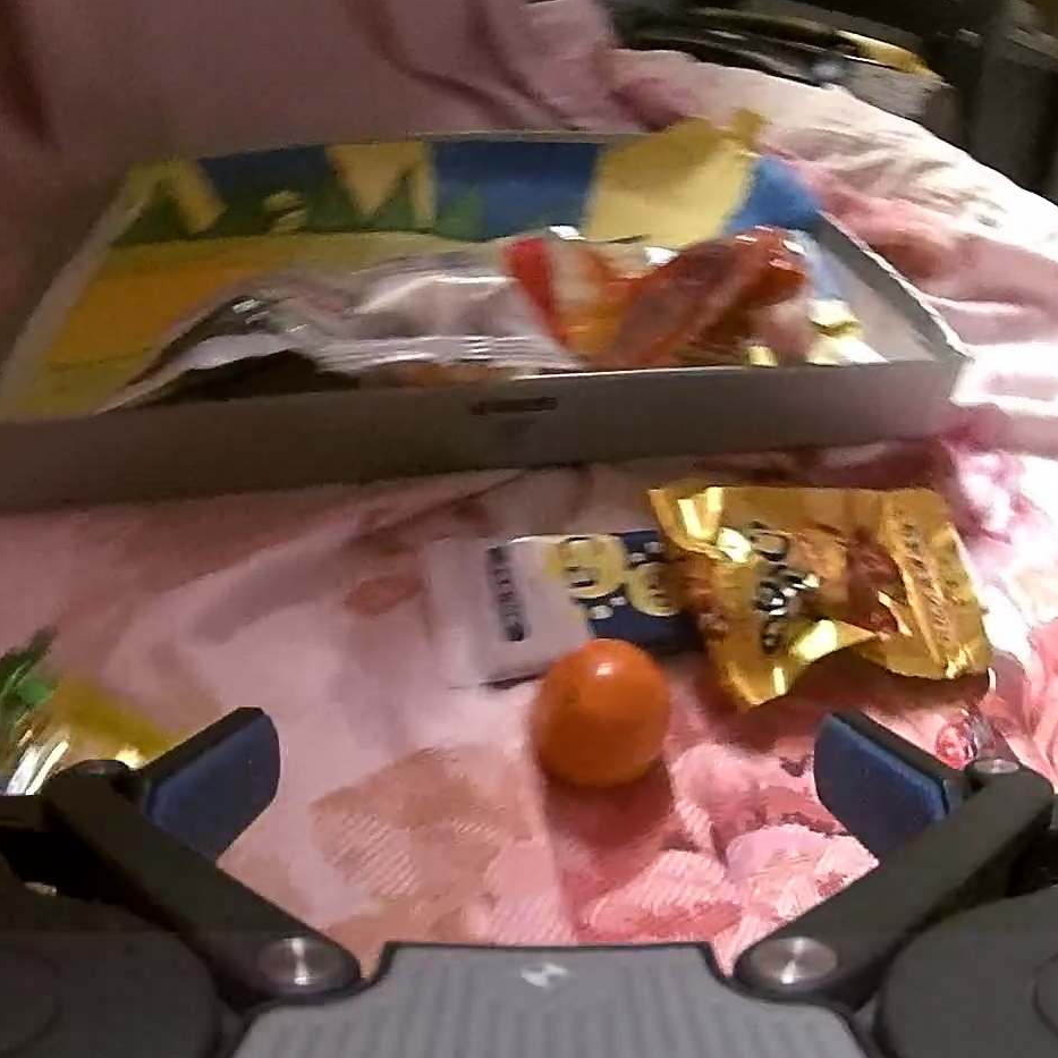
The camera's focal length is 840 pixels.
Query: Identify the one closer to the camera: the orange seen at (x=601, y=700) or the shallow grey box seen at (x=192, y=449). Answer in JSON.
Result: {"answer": "orange"}
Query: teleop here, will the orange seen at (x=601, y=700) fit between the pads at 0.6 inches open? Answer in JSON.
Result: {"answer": false}
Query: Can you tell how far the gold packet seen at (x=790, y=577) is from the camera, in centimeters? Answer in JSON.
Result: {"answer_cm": 21.9}
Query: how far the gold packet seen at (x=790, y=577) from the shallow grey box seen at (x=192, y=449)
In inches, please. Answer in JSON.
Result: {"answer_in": 6.9}
